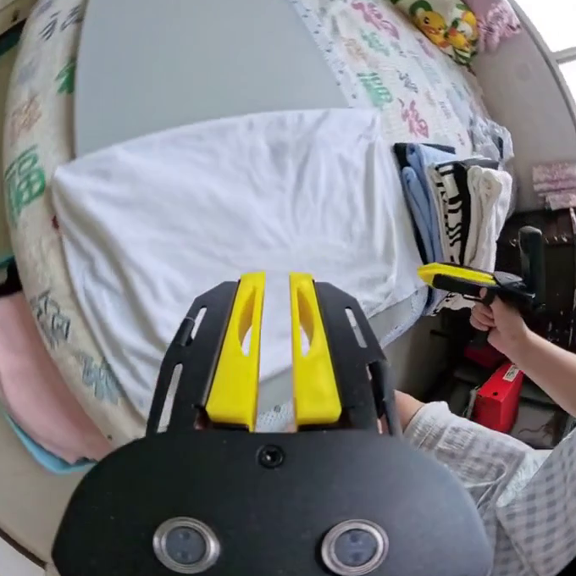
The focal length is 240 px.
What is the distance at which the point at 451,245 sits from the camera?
0.619 m

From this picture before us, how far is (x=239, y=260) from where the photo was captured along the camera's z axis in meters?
0.394

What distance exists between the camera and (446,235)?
61.4 centimetres

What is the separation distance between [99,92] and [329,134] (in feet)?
1.690

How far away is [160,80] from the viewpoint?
0.318 metres

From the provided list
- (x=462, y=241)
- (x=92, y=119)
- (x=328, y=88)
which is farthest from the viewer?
(x=462, y=241)

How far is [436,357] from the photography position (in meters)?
2.212

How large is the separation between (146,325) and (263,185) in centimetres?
31.6

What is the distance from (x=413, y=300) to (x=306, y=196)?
0.445 meters

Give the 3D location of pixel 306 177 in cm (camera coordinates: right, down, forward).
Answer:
(3.8, -21.9, 44.3)

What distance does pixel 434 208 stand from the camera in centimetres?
60.4

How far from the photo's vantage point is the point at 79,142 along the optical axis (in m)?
0.272

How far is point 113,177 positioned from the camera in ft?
0.955

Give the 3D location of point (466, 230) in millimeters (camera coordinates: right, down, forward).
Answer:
(530, -158, 580)

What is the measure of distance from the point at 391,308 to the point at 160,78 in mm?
770

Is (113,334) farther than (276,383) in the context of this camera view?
No

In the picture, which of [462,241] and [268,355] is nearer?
[268,355]

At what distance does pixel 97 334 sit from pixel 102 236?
164mm

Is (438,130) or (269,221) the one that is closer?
(269,221)

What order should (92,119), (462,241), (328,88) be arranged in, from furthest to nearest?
(462,241) → (328,88) → (92,119)

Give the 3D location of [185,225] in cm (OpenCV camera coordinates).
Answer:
(-16.6, -9.9, 35.3)

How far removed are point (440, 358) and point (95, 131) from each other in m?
3.023

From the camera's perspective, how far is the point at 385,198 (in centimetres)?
57.7
